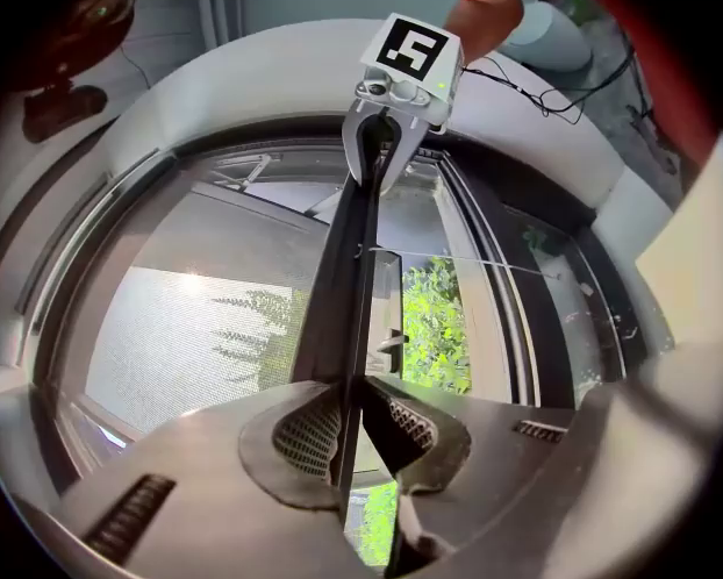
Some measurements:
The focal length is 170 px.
[request] Tell me the depth offset from pixel column 234, row 233 to pixel column 441, row 269. Use millimetres.
[reply] About 140 millimetres
[request] Please report the distance between the lens and the bar at column 348, row 295. Use millimetres.
[reply] About 120 millimetres
[request] Measure how far the bar at column 348, row 295 and pixel column 441, row 269 are from each other. Use millimetres.
[reply] About 526 millimetres
[request] What's farther from the viewpoint: pixel column 370, row 178 or pixel column 276, row 267?
[reply] Pixel column 276, row 267
[request] I'd like the distance from the camera to pixel column 233, row 217. Use millimetres.
[reply] About 435 millimetres
[request] Report the depth value at pixel column 266, row 217. Use millimetres.
[reply] About 492 millimetres
[request] I want to know how far pixel column 266, row 217 is from pixel column 370, row 178. Use millimetres.
[reply] About 438 millimetres
